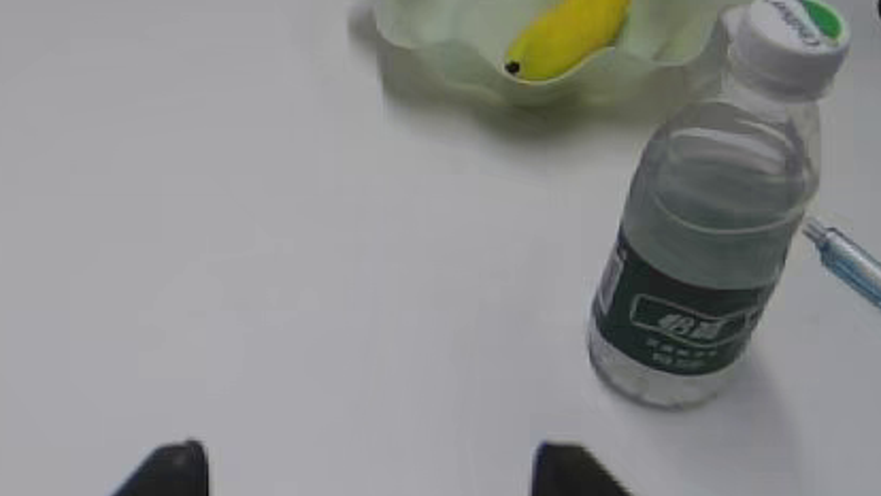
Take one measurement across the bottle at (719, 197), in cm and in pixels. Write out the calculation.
Physical size ≈ 5.6 cm
Endpoints: (638, 162), (798, 231)
Apparent size = √((798 − 638)² + (231 − 162)²) = 174 px
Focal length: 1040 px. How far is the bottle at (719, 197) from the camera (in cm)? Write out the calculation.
Distance from the camera = focal length × physical size / apparent size = 1040 × 5.6 / 174 = 33.5 cm
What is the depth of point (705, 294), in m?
0.365
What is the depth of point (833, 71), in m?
0.316
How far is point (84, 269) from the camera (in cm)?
47.3
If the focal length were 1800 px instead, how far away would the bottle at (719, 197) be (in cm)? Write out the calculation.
Distance from the camera = focal length × physical size / apparent size = 1800 × 5.6 / 174 = 57.9 cm
